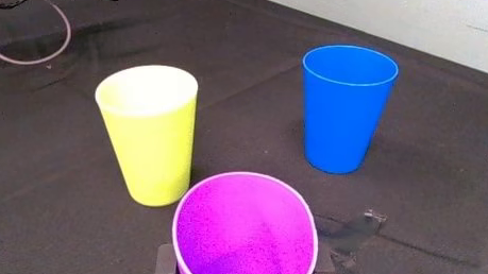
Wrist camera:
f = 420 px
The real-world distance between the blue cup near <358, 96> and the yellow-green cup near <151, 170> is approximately 140 mm.
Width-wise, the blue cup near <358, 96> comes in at 54 mm.
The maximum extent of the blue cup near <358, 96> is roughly 95 mm.
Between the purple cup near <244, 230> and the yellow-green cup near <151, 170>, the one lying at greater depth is the yellow-green cup.
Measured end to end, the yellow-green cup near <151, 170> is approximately 95 mm.
